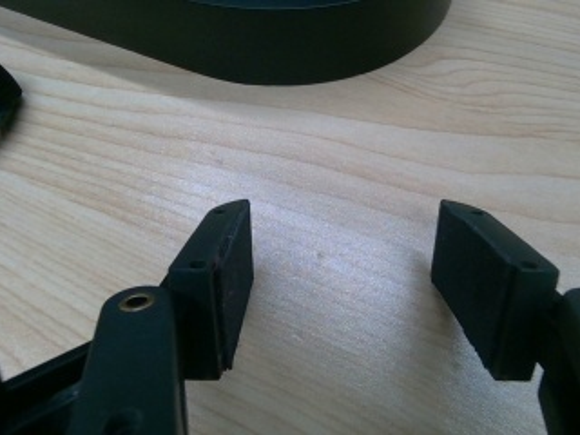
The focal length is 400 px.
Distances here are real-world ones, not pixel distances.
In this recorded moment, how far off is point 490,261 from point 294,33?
0.094 m

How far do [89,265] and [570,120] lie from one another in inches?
6.42

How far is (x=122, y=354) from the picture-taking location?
5.3 centimetres

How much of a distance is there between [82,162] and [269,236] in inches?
2.71

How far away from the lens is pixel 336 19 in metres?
0.122

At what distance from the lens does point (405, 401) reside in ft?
0.304

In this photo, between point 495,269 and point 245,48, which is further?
point 245,48

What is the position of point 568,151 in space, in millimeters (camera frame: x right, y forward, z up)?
(93, 126, 22)

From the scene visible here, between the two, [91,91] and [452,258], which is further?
[91,91]

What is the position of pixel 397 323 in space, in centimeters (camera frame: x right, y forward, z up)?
(2.8, 10.2, -2.8)

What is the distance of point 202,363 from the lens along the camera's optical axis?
71 millimetres

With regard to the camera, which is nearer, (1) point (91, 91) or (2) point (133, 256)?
(2) point (133, 256)

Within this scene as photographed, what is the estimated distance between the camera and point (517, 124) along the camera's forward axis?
0.132 m

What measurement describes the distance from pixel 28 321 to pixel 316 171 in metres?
0.091

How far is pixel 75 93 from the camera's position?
149 millimetres

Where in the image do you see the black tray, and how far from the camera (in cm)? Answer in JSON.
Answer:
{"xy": [309, 46], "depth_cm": 13.0}

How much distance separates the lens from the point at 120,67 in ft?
0.507

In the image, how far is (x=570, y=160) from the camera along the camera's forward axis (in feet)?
0.407
